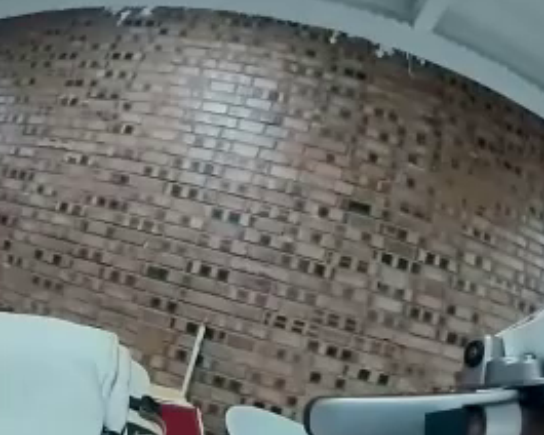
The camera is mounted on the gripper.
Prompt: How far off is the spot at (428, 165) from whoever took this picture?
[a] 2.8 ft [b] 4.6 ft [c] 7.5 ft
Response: b

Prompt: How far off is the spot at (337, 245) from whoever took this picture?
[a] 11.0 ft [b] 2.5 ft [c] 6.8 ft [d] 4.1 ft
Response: d

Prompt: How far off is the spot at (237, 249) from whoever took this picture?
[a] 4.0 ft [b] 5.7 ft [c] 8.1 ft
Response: a

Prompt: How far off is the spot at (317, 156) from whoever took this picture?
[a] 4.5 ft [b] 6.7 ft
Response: a

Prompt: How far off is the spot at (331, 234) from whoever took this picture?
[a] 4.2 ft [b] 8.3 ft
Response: a

